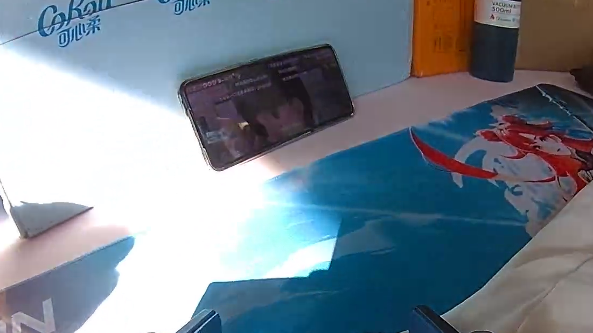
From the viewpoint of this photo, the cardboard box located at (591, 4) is 49.1 cm away.
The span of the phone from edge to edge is 7.4 cm.
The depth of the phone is 30.5 cm.
